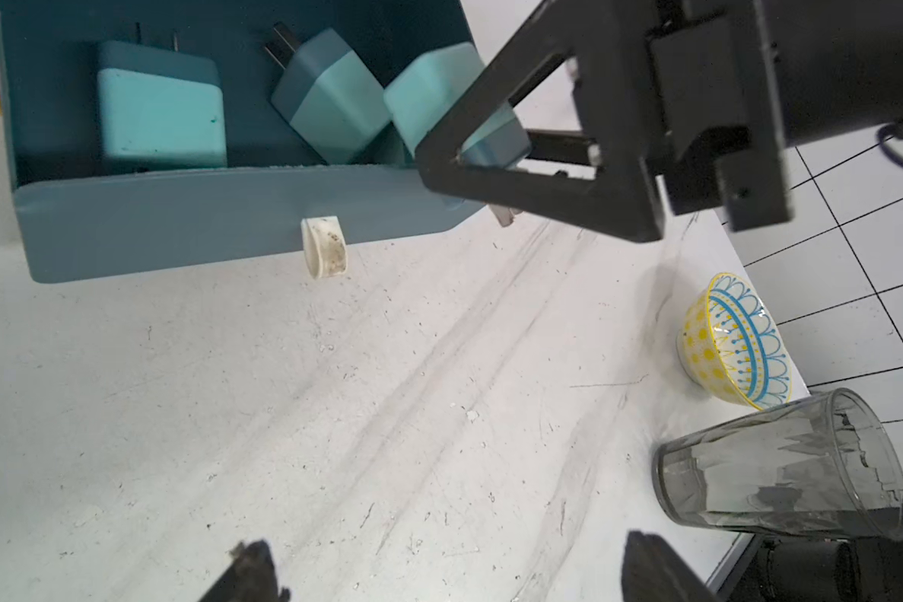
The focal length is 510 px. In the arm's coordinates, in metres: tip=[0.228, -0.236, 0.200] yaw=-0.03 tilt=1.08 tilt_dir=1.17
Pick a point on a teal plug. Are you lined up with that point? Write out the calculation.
Teal plug: at (161, 99)
Going straight down, the gripper lands at: (215, 560)
Error right in the image ≈ -0.066 m
Error up in the image ≈ 0.109 m
Image right, in the arm's axes = (cos(yaw), sin(yaw)) = (cos(-0.03), sin(-0.03)) = (1.000, -0.030)
Image up, in the arm's axes = (-sin(yaw), cos(yaw)) = (0.030, 1.000)
Move = error right × image right + error up × image up = -0.066 × (1.000, -0.030) + 0.109 × (0.030, 1.000) = (-0.063, 0.111) m
Target = tip + move = (0.228, -0.236) + (-0.063, 0.111) = (0.165, -0.125) m
Distance to move = √((-0.063)² + 0.111²) = 0.128 m
Lined up (within 0.02 m)? 0.128 ≥ 0.02, so no
